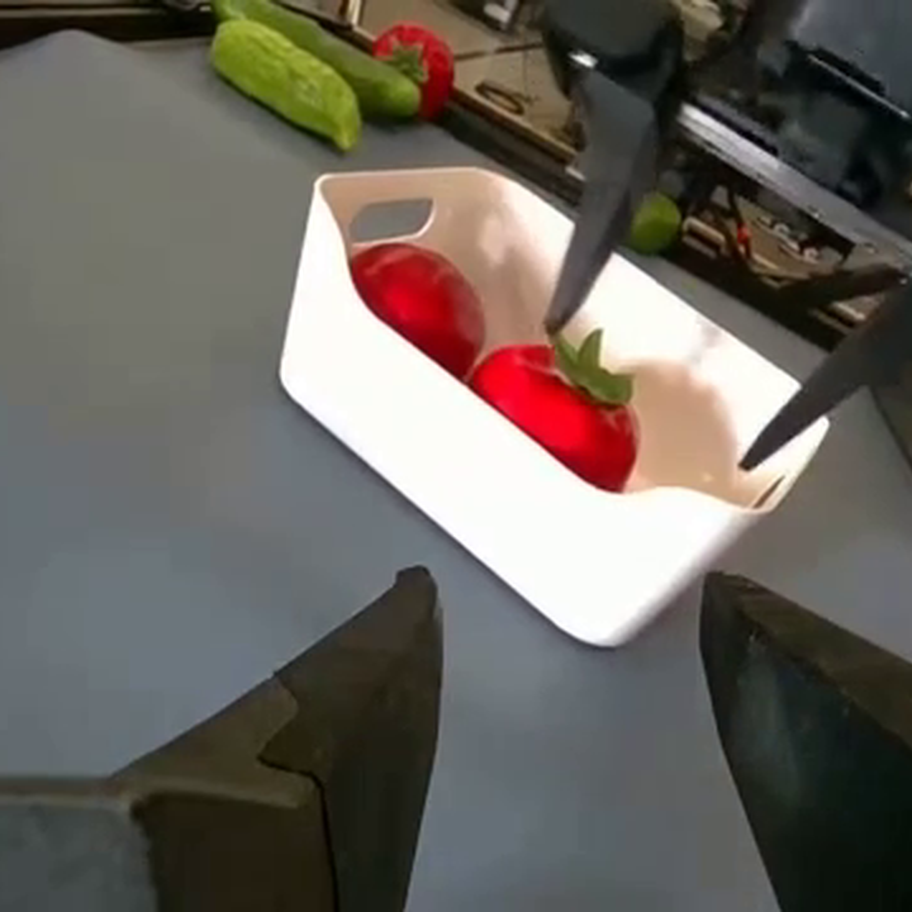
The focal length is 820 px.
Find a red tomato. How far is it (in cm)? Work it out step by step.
Pixel: (411, 287)
Edges: (364, 251), (482, 343)
Size in pixels = √((482 − 364)² + (343 − 251)²) = 150 px
Actual size ≈ 5.8 cm
Depth = focal length × actual size / size in pixels = 820 × 5.8 / 150 = 31.7 cm
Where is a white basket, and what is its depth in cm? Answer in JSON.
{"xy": [599, 553], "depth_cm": 26.6}
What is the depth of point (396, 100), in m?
0.62
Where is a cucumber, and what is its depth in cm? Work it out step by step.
Pixel: (282, 77)
Edges: (272, 108), (308, 54)
Size in pixels = √((308 − 272)² + (108 − 54)²) = 65 px
Actual size ≈ 4.3 cm
Depth = focal length × actual size / size in pixels = 820 × 4.3 / 65 = 54.2 cm
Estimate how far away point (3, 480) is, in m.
0.23
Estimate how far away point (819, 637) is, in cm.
8.3
